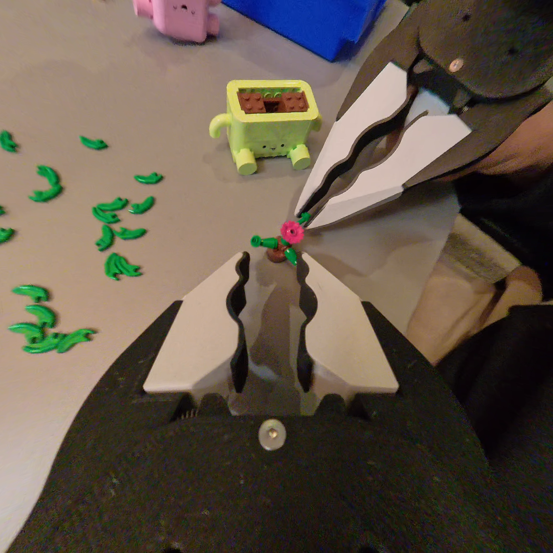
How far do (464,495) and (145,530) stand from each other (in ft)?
0.184

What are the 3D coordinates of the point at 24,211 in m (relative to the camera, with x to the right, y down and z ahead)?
(-0.166, -0.043, 0.153)

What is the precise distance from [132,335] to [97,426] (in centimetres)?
9.8

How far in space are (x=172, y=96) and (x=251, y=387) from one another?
25.1 centimetres

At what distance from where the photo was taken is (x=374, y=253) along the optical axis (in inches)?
7.62

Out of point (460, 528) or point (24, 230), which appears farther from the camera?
point (24, 230)

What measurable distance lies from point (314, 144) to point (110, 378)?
0.233 meters

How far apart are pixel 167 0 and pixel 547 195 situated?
35.6 cm

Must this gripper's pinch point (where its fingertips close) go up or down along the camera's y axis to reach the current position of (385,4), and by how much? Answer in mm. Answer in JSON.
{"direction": "up", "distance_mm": 371}

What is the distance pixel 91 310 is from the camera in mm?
142

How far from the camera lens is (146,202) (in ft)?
0.549

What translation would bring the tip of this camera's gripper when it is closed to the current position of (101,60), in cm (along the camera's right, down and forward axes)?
(-15.6, -17.7, 5.3)

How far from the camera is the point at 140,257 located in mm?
157

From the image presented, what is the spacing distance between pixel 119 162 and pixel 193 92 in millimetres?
99

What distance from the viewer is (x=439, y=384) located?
6.4 cm

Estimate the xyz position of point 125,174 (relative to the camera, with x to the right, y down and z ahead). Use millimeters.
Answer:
(-114, -77, 175)

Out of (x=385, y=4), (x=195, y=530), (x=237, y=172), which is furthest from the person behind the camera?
(x=385, y=4)

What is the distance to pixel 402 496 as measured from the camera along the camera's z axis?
42 mm

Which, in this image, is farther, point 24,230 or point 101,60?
point 101,60

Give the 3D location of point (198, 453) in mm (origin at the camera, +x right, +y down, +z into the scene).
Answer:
(-16, 36, 47)

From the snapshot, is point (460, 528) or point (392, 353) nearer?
point (460, 528)

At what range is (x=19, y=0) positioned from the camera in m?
0.211

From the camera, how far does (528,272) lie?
10.06 inches

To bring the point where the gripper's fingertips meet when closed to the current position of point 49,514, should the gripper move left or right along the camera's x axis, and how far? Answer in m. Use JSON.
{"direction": "left", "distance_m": 0.042}

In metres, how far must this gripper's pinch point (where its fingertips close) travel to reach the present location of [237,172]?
0.090

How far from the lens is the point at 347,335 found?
79 millimetres

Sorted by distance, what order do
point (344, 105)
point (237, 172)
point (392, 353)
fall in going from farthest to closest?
point (237, 172)
point (344, 105)
point (392, 353)
